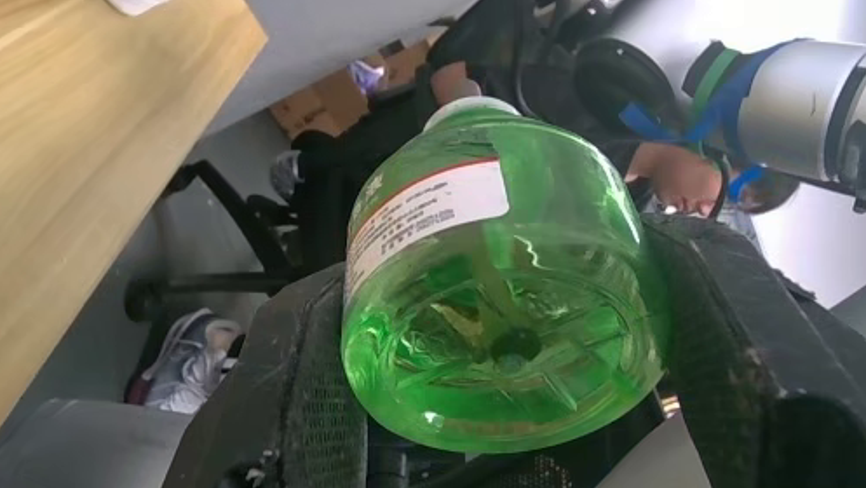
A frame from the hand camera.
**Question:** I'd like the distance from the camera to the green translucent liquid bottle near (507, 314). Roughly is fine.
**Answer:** around 0.09m

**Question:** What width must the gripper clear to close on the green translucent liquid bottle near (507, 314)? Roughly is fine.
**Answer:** around 0.04m

